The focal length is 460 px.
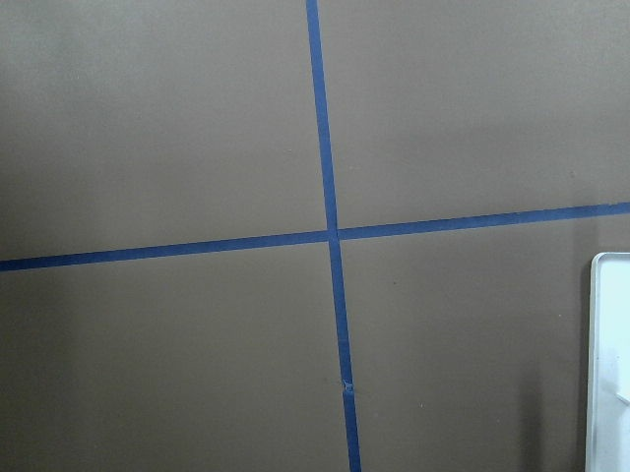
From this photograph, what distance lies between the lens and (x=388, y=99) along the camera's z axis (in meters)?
0.397

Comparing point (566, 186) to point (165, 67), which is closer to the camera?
point (566, 186)

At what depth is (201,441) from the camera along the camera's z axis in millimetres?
415

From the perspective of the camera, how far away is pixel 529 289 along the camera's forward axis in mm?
389

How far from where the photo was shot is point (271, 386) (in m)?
0.409

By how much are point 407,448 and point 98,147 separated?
1.266 ft

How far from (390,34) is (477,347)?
281 mm

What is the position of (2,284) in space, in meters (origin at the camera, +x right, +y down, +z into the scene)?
(-0.294, 0.043, 0.428)

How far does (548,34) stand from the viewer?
1.265 ft

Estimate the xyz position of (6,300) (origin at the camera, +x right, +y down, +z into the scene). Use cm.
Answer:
(-29.0, 5.8, 42.8)

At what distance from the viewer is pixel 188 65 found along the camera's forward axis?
1.349 feet

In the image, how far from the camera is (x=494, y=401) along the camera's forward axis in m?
0.393

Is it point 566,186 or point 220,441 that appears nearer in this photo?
point 566,186

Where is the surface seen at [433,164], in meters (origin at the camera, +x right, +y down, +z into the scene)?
(0.102, -0.064, 0.395)

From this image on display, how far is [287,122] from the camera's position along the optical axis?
1.328 ft

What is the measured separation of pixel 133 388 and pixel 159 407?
30 mm

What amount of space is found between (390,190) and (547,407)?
229 mm

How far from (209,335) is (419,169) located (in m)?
0.238

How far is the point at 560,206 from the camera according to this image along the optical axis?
0.386 m

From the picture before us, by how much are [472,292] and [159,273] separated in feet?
0.911
